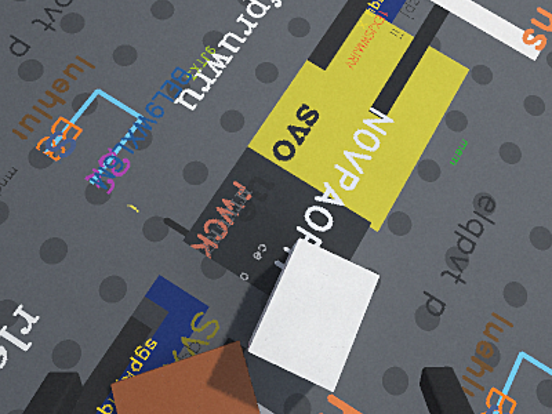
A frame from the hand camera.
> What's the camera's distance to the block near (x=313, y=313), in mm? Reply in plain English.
The distance between the lens and the block near (x=313, y=313) is 223 mm.
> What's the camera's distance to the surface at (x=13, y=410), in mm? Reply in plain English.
The distance between the lens and the surface at (x=13, y=410) is 239 mm.
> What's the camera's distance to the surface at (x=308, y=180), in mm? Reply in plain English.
The distance between the lens and the surface at (x=308, y=180) is 280 mm.
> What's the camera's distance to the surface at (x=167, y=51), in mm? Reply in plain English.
The distance between the lens and the surface at (x=167, y=51) is 294 mm.
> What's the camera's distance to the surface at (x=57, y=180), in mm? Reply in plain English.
The distance between the lens and the surface at (x=57, y=180) is 269 mm.
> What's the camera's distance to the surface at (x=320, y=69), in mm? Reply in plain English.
The distance between the lens and the surface at (x=320, y=69) is 298 mm.
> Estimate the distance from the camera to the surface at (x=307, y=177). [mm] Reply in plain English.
Looking through the camera, the surface at (x=307, y=177) is about 280 mm away.
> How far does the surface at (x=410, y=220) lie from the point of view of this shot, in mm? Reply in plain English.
The z-distance from the camera to the surface at (x=410, y=220) is 278 mm.
